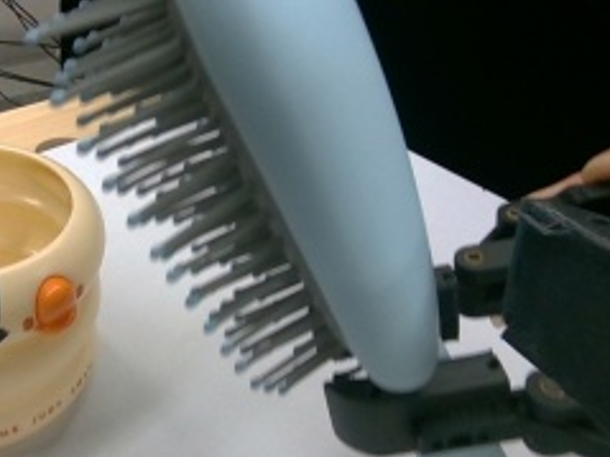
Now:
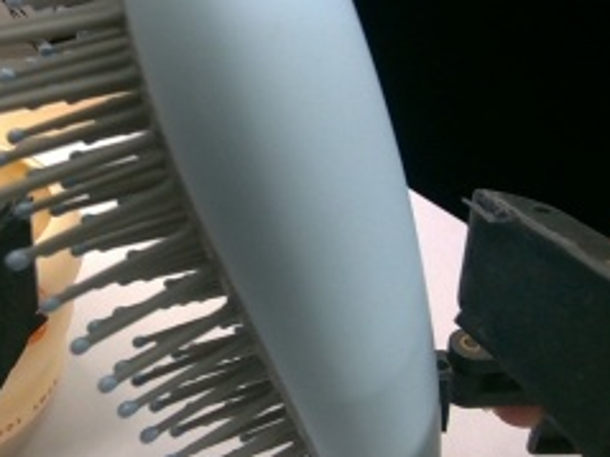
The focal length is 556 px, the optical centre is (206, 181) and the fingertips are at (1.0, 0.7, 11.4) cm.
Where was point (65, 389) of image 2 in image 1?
[102, 369]
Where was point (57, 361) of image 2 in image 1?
[92, 342]
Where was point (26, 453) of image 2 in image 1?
[71, 430]
